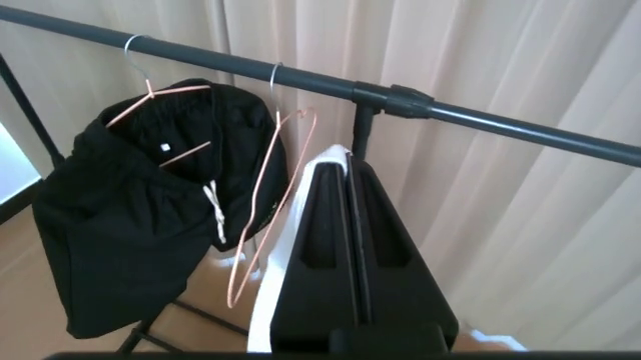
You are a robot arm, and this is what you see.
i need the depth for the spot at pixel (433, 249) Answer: 106.7 cm.
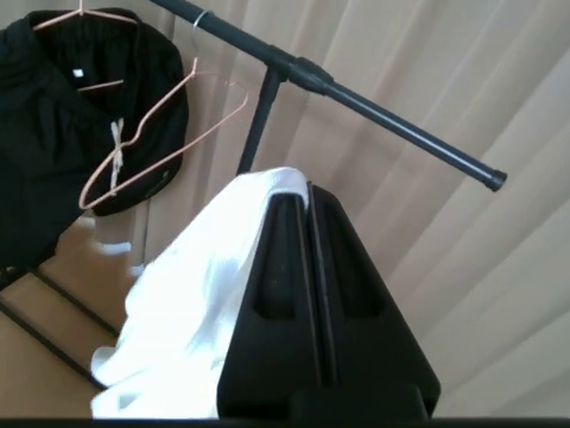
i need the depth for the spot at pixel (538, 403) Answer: 106.6 cm.
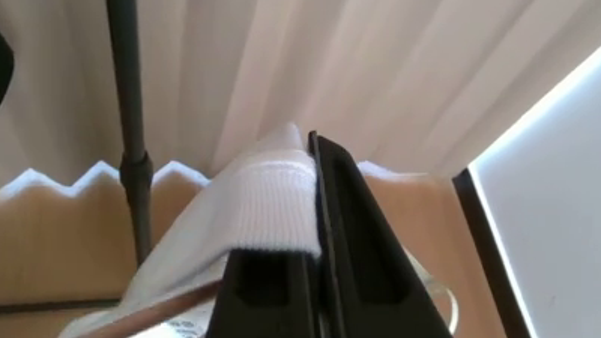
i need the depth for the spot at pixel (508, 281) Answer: 138.4 cm.
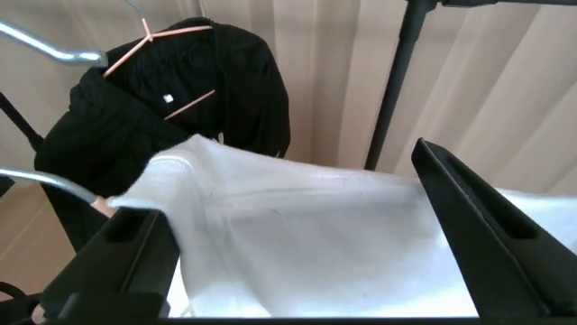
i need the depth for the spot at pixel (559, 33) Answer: 64.3 cm.
